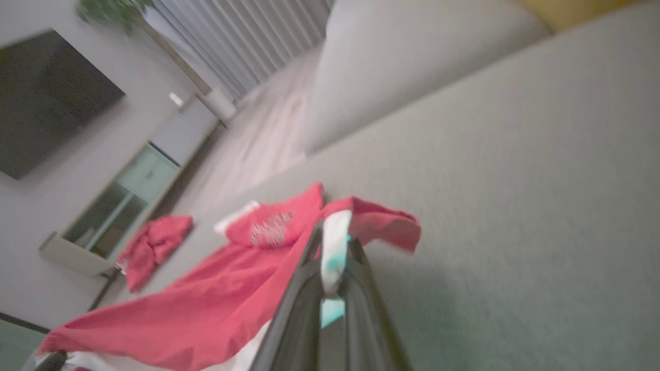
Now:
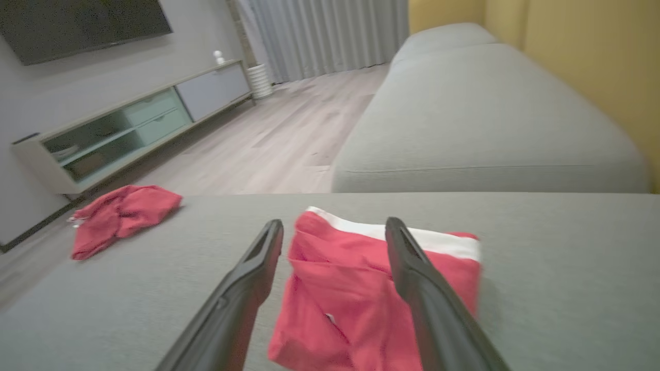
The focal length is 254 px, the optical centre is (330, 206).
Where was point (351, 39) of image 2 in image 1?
[286, 27]
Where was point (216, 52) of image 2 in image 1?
[171, 95]
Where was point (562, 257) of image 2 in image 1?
[454, 121]
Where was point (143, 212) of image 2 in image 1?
[167, 238]
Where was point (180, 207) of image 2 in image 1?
[194, 224]
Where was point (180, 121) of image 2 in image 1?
[168, 170]
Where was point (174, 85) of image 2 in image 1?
[149, 141]
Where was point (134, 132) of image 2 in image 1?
[134, 196]
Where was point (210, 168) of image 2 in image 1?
[211, 198]
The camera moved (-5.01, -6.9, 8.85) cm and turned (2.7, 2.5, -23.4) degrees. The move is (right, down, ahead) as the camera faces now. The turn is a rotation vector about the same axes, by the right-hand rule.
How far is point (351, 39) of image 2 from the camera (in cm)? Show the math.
Same point in image 1: (286, 27)
Lens distortion: small
Without the rotation = (286, 27) rotated by (-2.7, -2.5, 23.4) degrees = (347, 39)
Disparity in x = 347 − 351 = -4 px, too small to triangulate
Depth ≈ 320.3 cm
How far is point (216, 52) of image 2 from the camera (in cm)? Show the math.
Same point in image 1: (171, 95)
Lens distortion: small
Without the rotation = (171, 95) rotated by (-2.7, -2.5, 23.4) degrees = (215, 51)
Disparity in x = 215 − 216 = -1 px, too small to triangulate
Depth ≈ 272.2 cm
